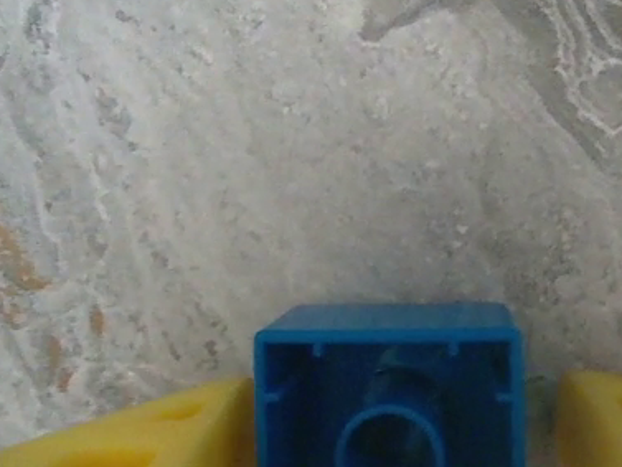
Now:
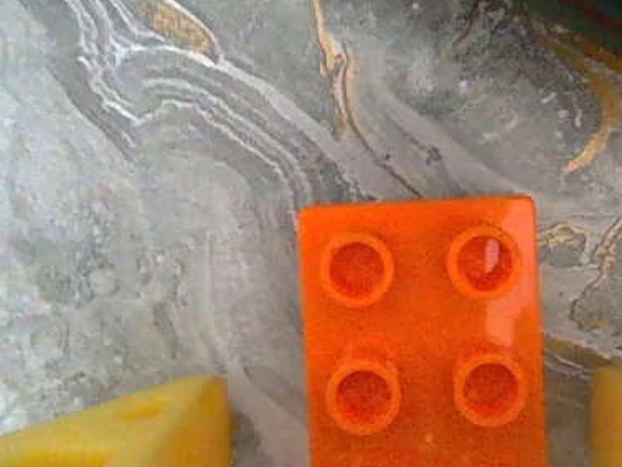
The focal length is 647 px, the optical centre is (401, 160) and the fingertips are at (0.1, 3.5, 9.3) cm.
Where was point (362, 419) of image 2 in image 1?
out of view
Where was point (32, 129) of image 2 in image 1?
[506, 134]
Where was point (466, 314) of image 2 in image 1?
out of view
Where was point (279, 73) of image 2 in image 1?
out of view
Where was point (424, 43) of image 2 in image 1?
out of view
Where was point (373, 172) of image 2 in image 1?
out of view
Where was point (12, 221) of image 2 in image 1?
[482, 222]
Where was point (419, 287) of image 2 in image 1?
out of view
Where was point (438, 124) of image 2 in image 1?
out of view
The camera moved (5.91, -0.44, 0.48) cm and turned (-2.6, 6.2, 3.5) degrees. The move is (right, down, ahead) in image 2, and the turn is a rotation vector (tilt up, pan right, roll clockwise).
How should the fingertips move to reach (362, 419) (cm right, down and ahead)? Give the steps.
In image 1: out of view, so can't triangulate
Depth by eye: about 8.2 cm
Right of the camera = (x - centre x) * depth / focal length = (362 - 401) * 8.2 / 647 = -0.5 cm
Down from the camera = (y - centre y) * depth / focal length = (419 - 160) * 8.2 / 647 = 3.3 cm
Offset = (right, down, depth) - fingertips = (-0.5, 3.3, 8.2) - (0.1, 3.5, 9.3) = (-0.6, -0.2, -1.1) cm
Between the fingers? yes
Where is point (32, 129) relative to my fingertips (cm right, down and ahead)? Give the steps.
In image 1: (506, 134)
Lens distortion: small
Corrected for the turn = (506, 134) rotated by (2.6, -6.2, -3.5) degrees = (433, 101)
Shift in x = 433 - 32 = 401 px
Pixels from centre = 433 - 401 = 32 px
Depth = (focal length * move right - pixels from centre * move ahead) / shift = (647 * 5.91 - 32 * 0.48) / 401 = (3823.77 - 15.36) / 401 = 3808.41 / 401 = 9.5 cm
Right of the camera = (x - centre x) * depth / focal length = (32 - 401) * 9.5 / 647 = -5.4 cm
Down from the camera = (y - centre y) * depth / focal length = (129 - 160) * 9.5 / 647 = -0.5 cm
Offset = (right, down, depth) - fingertips = (-5.4, -0.5, 9.5) - (0.1, 3.5, 9.3) = (-5.5, -4.0, 0.2) cm
Between the fingers? no
